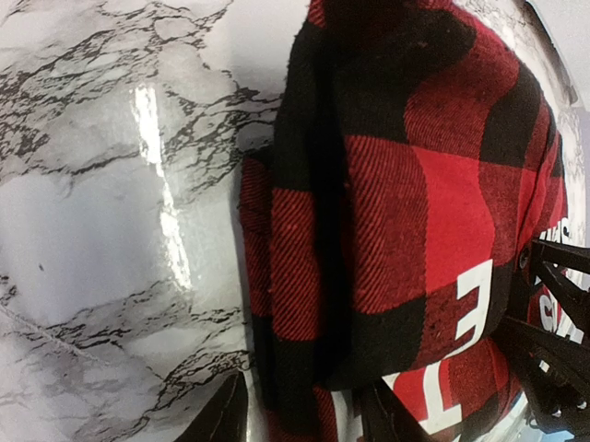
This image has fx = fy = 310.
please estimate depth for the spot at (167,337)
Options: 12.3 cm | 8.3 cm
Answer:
8.3 cm
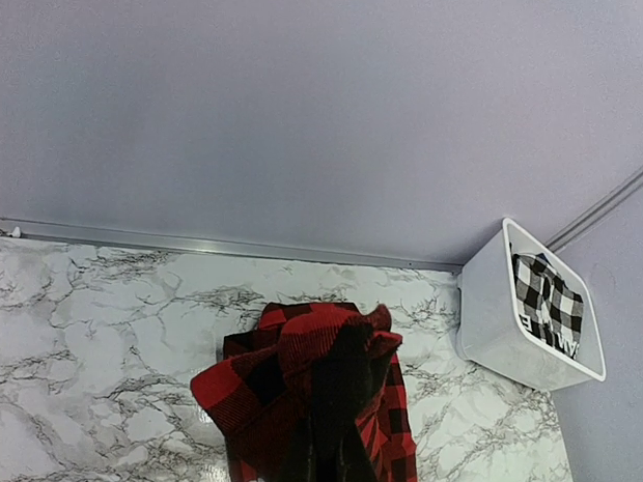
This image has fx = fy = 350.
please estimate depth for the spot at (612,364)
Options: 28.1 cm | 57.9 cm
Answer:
57.9 cm
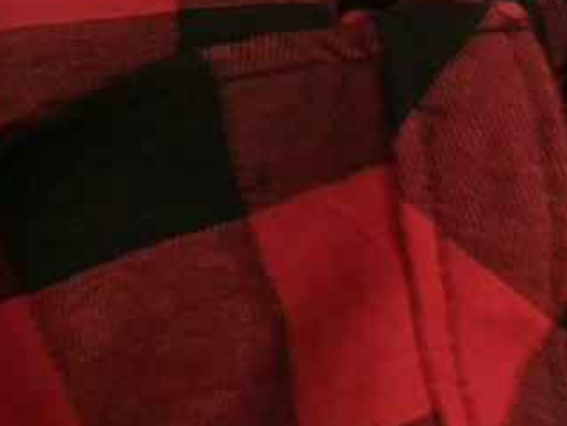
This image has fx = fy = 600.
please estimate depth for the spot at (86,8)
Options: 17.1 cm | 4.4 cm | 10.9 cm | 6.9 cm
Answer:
10.9 cm
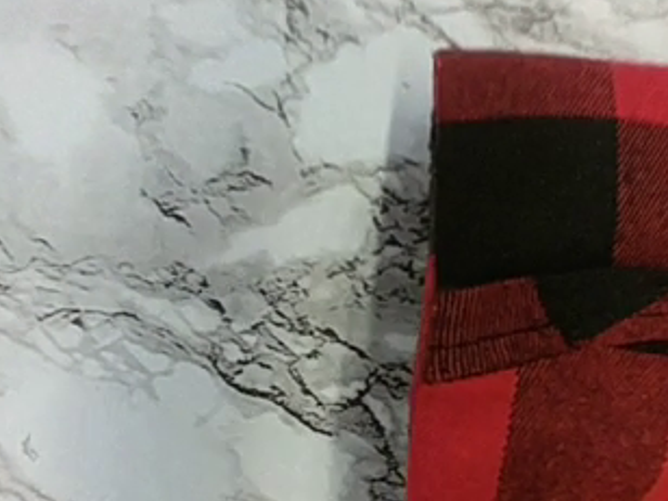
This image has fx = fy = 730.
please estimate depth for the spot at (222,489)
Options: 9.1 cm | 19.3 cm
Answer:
19.3 cm
